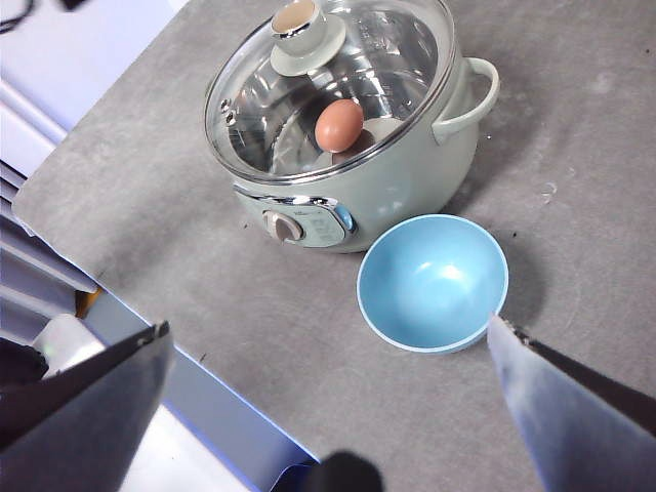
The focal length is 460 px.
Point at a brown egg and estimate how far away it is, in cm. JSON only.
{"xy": [338, 123], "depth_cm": 44.6}
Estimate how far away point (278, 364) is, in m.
0.441
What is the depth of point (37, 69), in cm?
128.3
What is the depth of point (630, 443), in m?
0.082
